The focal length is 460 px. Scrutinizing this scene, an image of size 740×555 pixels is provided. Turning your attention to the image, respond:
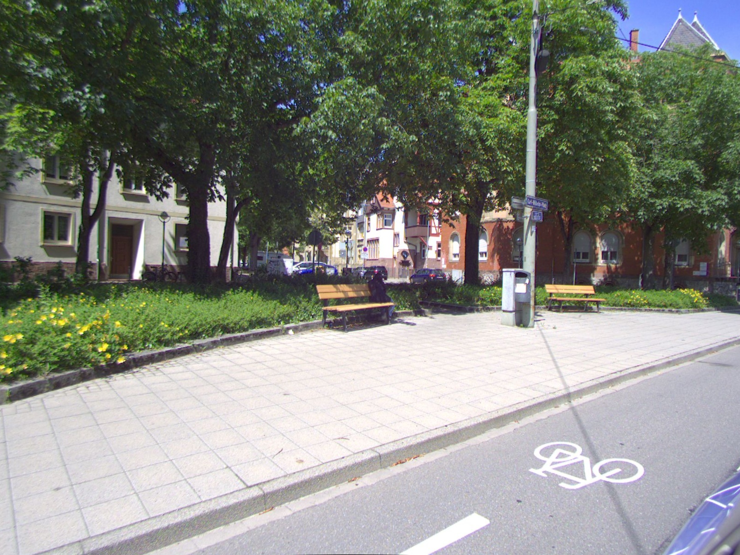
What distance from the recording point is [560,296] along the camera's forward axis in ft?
48.5

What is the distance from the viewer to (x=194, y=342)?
246 inches

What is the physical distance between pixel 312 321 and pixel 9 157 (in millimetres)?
16451

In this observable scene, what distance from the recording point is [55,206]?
73.4 feet

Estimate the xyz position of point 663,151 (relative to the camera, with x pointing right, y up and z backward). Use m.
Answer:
(12.58, 5.21, -20.17)

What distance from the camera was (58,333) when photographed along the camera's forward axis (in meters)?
4.84

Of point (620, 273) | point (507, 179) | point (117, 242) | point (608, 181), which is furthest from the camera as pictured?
point (620, 273)

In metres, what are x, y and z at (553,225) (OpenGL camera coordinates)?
(14.25, 3.87, -36.18)

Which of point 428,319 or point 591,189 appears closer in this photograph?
point 428,319

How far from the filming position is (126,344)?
18.6 feet

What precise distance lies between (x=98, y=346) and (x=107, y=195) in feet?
75.2

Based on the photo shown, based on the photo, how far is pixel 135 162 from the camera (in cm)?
1059

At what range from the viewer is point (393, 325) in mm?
9619

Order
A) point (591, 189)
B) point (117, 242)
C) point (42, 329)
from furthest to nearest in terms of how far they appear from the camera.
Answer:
1. point (117, 242)
2. point (591, 189)
3. point (42, 329)

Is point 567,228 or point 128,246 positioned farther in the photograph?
point 567,228

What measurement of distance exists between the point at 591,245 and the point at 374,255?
31.7m

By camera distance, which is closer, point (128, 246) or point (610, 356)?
point (610, 356)

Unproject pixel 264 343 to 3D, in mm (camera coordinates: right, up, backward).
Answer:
(-1611, -975, -6951)

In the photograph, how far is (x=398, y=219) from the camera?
59.8m

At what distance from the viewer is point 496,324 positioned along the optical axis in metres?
10.7

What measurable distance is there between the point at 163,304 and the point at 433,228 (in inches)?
1966

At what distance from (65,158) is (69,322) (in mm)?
10723

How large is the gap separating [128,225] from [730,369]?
2718 cm
